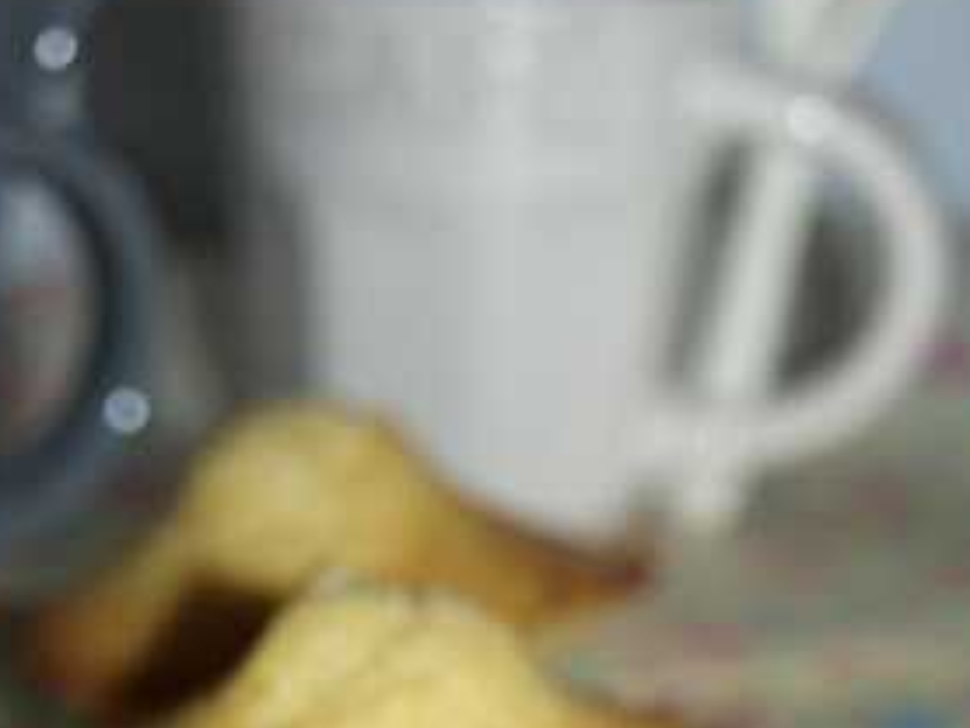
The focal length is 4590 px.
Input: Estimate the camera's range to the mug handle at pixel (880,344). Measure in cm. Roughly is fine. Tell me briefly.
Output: The mug handle at pixel (880,344) sits about 55 cm away.
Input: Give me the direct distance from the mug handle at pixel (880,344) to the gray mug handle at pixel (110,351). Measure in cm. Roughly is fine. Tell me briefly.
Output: Looks like 12 cm.
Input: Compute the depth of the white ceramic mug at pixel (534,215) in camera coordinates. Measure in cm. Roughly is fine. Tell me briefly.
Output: Looks like 53 cm.
